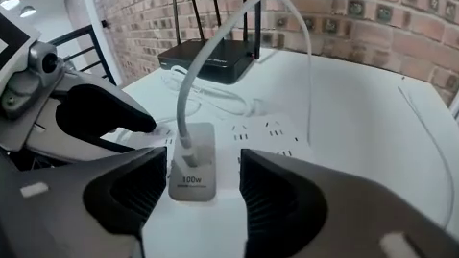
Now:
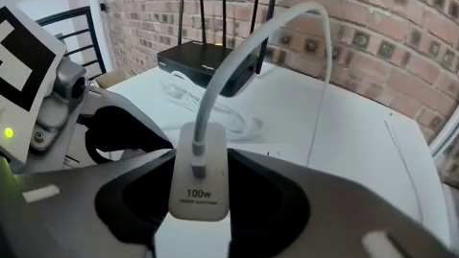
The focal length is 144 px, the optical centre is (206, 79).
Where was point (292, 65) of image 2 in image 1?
[292, 46]
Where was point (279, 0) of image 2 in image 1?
out of view
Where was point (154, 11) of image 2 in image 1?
[152, 18]
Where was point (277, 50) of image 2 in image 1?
[274, 34]
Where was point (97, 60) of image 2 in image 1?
[106, 75]
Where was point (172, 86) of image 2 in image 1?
[173, 80]
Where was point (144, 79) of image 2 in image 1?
[147, 80]
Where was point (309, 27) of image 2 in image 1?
[304, 5]
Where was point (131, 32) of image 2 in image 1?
[134, 43]
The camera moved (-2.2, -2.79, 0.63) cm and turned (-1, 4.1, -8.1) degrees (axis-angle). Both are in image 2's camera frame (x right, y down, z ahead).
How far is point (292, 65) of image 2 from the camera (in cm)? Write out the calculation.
Match in image 1: (292, 46)
Lens distortion: too large to triangulate
Depth ≈ 41.2 cm
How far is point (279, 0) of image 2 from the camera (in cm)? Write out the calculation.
Match in image 1: out of view, so can't triangulate
Depth ≈ 35.9 cm
